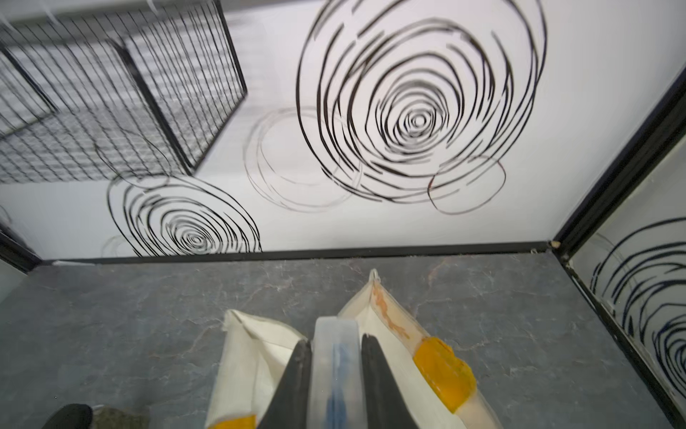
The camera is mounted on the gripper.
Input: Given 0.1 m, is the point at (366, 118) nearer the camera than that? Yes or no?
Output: No.
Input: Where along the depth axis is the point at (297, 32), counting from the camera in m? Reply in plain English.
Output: Roughly 0.283 m.
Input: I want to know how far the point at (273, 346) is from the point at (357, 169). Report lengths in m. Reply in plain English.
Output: Roughly 0.286 m.
